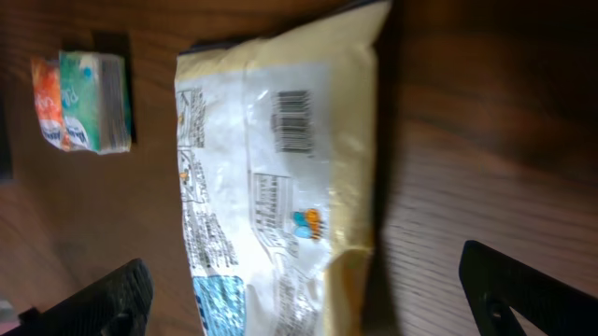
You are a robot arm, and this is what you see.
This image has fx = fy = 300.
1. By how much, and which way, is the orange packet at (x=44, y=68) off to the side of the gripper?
Looks like 0.209 m left.
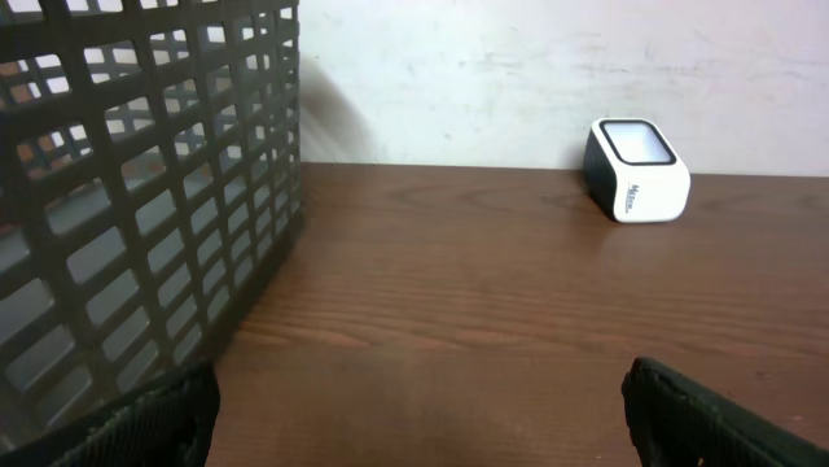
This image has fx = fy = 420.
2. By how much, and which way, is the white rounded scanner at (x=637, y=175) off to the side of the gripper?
Looks like 0.239 m right.
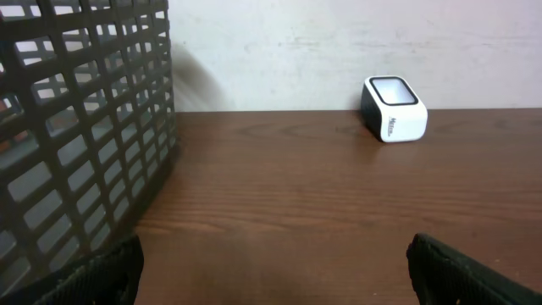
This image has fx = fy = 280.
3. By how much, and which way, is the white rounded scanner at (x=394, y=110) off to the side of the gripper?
Looks like 0.206 m right.
